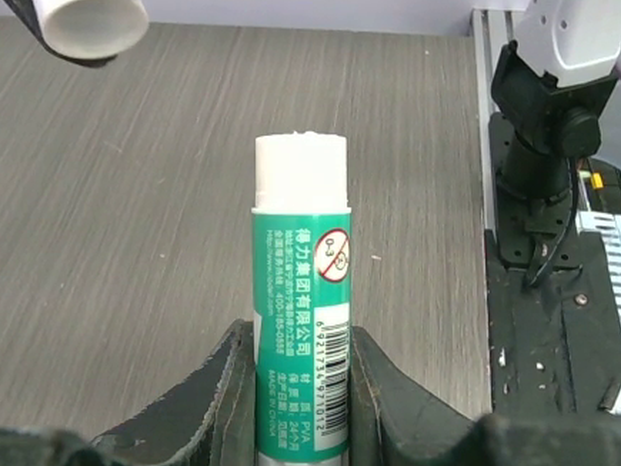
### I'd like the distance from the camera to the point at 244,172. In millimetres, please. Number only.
574

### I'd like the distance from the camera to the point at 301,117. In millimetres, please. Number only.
624

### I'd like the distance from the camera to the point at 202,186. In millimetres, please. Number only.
564

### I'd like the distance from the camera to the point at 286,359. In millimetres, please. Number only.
104

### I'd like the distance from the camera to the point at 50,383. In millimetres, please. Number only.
436

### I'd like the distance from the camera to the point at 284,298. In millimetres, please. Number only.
103

